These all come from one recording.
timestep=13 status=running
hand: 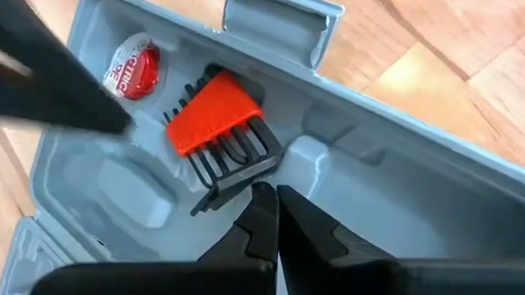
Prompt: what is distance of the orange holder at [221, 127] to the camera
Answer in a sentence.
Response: It's 119 mm away.

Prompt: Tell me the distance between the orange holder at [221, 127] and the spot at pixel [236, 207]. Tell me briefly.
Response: Straight line: 38 mm.

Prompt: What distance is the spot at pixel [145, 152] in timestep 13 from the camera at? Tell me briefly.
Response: 153 mm from the camera.

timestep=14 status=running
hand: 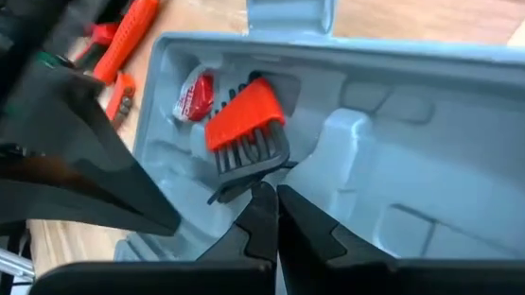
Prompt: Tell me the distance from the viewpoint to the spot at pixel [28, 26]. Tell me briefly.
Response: 106 mm, roughly.

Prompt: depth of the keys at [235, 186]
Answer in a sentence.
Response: The camera is 129 mm from the keys at [235, 186].

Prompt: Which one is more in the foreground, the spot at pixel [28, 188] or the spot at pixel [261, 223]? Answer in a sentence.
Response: The spot at pixel [261, 223] is closer.

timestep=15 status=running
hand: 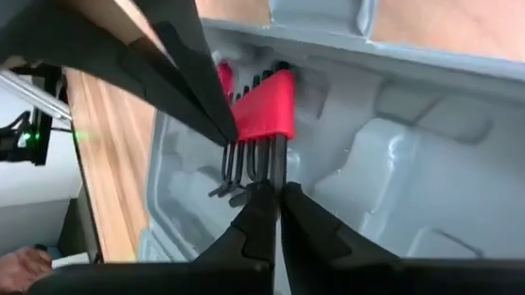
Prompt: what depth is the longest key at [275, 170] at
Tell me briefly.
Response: 111 mm or so.

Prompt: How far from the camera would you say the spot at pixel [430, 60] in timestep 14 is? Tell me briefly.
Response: 89 mm.

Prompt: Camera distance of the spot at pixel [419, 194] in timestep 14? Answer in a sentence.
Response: That's 97 mm.

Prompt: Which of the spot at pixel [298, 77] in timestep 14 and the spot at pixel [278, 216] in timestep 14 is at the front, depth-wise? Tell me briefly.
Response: Looks like the spot at pixel [278, 216] in timestep 14.

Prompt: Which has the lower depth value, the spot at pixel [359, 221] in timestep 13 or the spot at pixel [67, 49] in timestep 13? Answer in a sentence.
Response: The nearer one is the spot at pixel [67, 49] in timestep 13.

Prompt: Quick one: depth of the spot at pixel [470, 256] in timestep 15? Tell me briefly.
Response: Roughly 86 mm.

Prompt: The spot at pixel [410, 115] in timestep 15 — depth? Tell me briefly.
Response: Around 97 mm.

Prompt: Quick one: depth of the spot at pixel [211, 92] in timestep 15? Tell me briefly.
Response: Roughly 117 mm from the viewpoint.

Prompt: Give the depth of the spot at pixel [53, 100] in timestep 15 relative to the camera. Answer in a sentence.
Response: It's about 448 mm away.

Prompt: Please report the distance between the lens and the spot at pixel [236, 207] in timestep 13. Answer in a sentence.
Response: The spot at pixel [236, 207] in timestep 13 sits about 135 mm away.

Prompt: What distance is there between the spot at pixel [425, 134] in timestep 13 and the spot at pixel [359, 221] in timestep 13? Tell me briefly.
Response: Just about 38 mm.

